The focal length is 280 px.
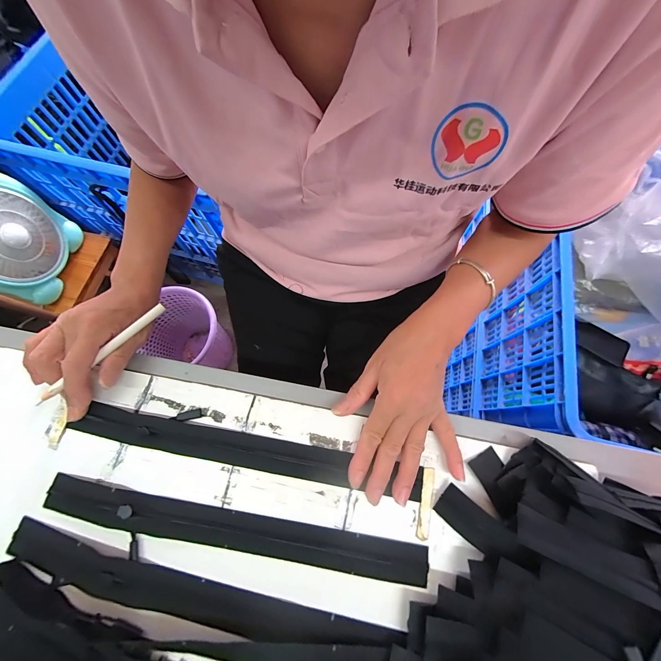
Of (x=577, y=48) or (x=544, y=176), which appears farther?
(x=544, y=176)

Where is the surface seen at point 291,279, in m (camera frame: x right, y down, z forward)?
(-0.052, -0.069, 0.377)

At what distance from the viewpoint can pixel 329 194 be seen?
9.81 inches

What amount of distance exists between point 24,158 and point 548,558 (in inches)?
45.36

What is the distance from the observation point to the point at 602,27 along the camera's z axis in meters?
0.132

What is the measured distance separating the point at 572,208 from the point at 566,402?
1.058 feet

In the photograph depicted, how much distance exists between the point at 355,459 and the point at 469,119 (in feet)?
0.896

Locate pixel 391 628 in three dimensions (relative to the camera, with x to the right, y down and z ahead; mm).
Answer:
(50, 243, 229)

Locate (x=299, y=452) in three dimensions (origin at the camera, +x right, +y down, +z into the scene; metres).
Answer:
(-0.030, 0.120, 0.277)

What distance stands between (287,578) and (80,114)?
1.232 meters

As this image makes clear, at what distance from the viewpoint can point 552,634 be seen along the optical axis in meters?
0.187

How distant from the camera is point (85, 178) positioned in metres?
0.650

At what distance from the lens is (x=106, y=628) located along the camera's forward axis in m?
0.225

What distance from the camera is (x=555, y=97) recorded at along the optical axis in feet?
0.511

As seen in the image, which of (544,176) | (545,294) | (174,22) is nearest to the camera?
(174,22)

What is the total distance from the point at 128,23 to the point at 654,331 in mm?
924

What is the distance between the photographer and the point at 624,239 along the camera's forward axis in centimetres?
53.6

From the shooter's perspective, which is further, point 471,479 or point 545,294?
point 545,294

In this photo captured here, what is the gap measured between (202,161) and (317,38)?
0.123 meters

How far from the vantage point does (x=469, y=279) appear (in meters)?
0.298

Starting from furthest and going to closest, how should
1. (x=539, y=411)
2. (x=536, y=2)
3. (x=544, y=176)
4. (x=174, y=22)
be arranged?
(x=539, y=411), (x=544, y=176), (x=174, y=22), (x=536, y=2)

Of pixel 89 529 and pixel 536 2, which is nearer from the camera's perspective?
pixel 536 2

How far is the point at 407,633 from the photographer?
0.223m
